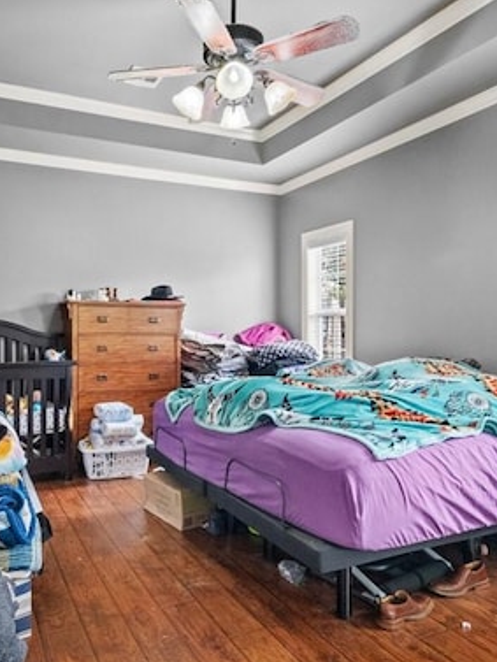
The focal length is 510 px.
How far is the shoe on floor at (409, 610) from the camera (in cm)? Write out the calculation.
Edges: (377, 621), (433, 600)
Real size ≈ 21.9 cm
Apparent size = sqrt((433 - 377)^2 + (621 - 600)^2) = 60 px
Depth = focal length * real size / apparent size = 510 * 21.9 / 60 = 186.2 cm
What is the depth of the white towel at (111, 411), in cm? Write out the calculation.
Edges: (93, 412), (134, 412)
Real size ≈ 31.0 cm
Apparent size = 134 - 93 = 41 px
Depth = focal length * real size / apparent size = 510 * 31.0 / 41 = 385.6 cm
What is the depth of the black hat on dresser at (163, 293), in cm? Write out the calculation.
Edges: (144, 296), (179, 296)
Real size ≈ 29.8 cm
Apparent size = 179 - 144 = 35 px
Depth = focal length * real size / apparent size = 510 * 29.8 / 35 = 434.2 cm
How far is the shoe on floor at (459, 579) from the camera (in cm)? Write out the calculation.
Edges: (430, 592), (486, 565)
Real size ≈ 25.8 cm
Apparent size = sqrt((486 - 430)^2 + (592 - 565)^2) = 62 px
Depth = focal length * real size / apparent size = 510 * 25.8 / 62 = 212.2 cm
